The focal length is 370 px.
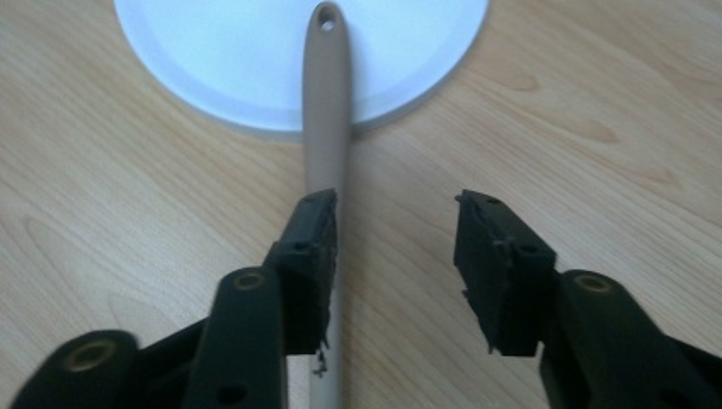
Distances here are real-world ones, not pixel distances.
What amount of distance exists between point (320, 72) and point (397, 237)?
8.7cm

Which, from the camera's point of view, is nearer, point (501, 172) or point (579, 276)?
point (579, 276)

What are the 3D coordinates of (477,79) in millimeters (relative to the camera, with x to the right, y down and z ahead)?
(65, -69, 204)

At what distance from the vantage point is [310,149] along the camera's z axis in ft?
0.553

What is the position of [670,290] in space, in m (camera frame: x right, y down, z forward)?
(0.153, 0.043, 0.181)

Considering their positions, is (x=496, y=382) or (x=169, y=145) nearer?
(x=496, y=382)

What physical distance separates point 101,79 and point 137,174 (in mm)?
61

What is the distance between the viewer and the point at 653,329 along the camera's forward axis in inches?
2.27

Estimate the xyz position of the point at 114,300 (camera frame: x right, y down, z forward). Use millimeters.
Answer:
(-117, 46, 175)

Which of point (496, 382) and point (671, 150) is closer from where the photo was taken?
point (496, 382)

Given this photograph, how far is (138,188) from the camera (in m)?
0.187

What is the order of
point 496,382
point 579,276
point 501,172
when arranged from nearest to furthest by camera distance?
point 579,276, point 496,382, point 501,172

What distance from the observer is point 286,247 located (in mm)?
77

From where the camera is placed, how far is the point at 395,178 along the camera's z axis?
0.625ft

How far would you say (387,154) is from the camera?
0.193 meters

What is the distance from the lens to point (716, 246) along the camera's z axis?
18.6 centimetres

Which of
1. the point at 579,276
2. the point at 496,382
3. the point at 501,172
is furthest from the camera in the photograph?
the point at 501,172

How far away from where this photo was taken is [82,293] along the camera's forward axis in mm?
176

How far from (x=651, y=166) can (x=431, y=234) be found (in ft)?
0.408

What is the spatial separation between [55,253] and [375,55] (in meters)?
0.188

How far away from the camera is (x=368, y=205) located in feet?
0.614

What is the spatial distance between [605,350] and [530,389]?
14.0 cm
